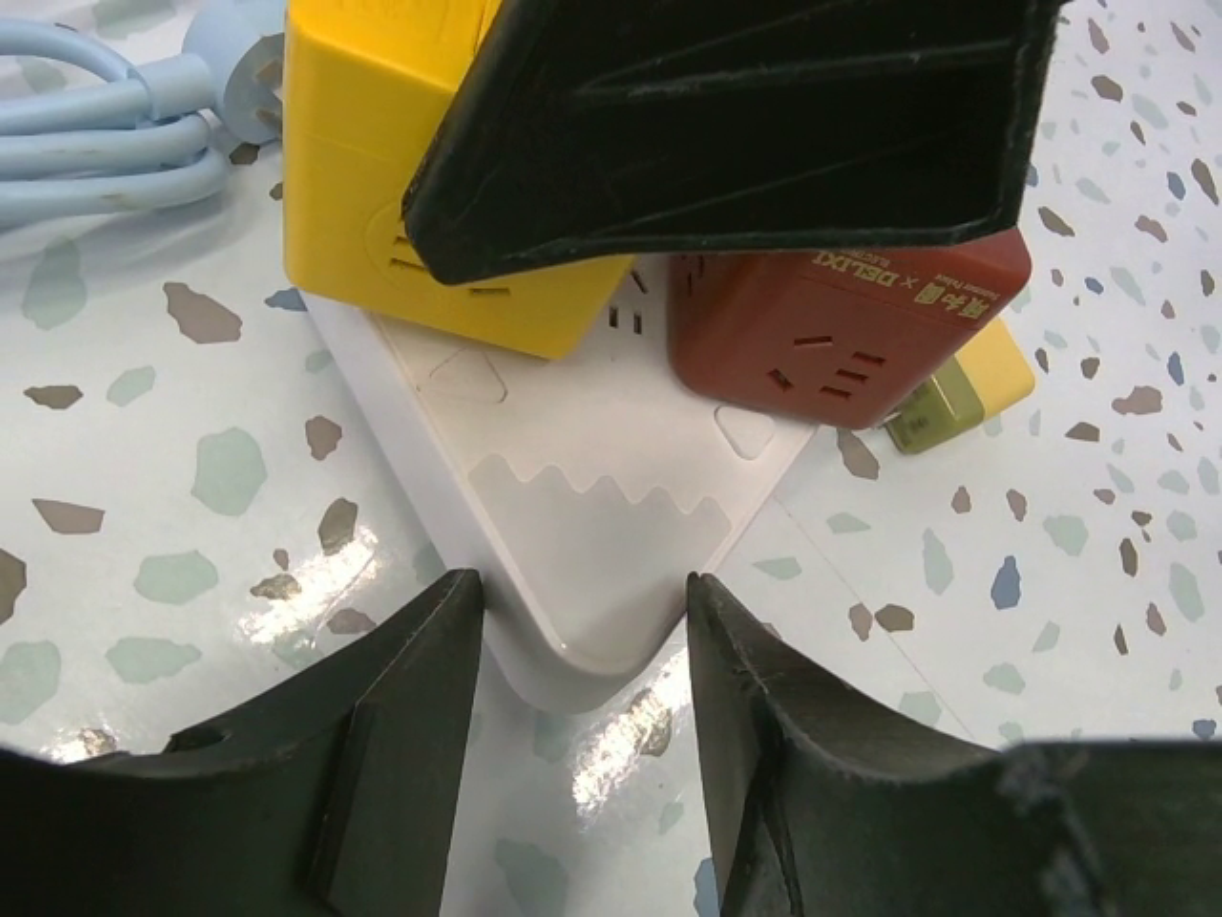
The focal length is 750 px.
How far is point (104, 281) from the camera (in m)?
0.175
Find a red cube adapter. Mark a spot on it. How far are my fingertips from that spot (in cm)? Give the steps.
Where the fingertips would meet: at (582, 588), depth ≈ 14.8 cm
Red cube adapter: at (816, 335), depth ≈ 15.5 cm
Forward = object depth - fingertip depth = 15.5 - 14.8 = 0.7 cm
Right of the fingertips ≈ 4.8 cm
Down from the fingertips ≈ -5.1 cm
Total distance = √(forward² + right² + down²) = √(0.7² + 4.8² + (-5.1)²) = 7.0 cm
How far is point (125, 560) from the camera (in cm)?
15.9
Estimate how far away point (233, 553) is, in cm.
16.7
